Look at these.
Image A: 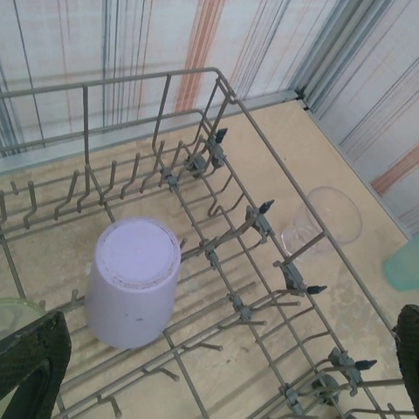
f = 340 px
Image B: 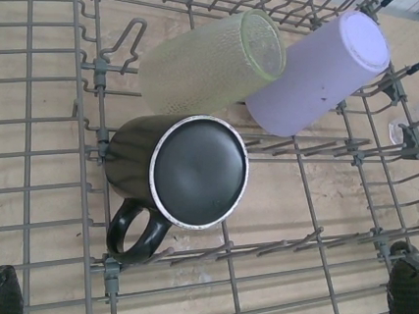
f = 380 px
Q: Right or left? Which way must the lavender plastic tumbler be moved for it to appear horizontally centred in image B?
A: left
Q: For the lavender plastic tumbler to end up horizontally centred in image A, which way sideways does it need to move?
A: right
